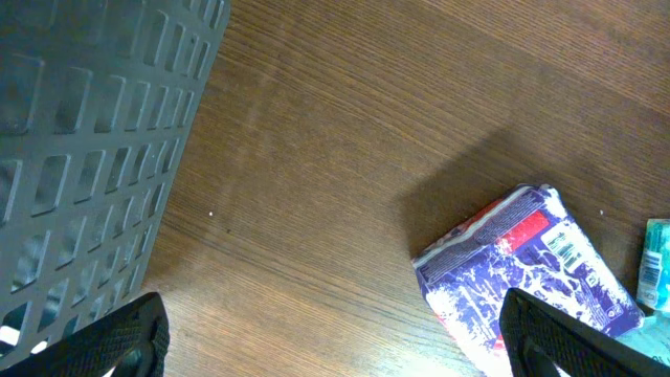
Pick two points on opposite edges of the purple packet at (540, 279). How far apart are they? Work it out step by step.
Real span ~ 12.2 cm
Opposite edges: (455, 340), (592, 244)
Apparent span = sqrt((592 - 455)**2 + (340 - 244)**2) = 167 px
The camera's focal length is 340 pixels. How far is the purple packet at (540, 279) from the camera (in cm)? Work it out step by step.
Distance = focal length * real span / apparent span = 340 * 12.2 / 167 = 24.8 cm
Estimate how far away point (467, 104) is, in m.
0.286
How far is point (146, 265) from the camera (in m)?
0.314
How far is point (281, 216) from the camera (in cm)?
31.0
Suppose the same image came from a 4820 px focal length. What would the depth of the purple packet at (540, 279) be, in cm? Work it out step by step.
Distance = focal length * real span / apparent span = 4820 * 12.2 / 167 = 352.1 cm
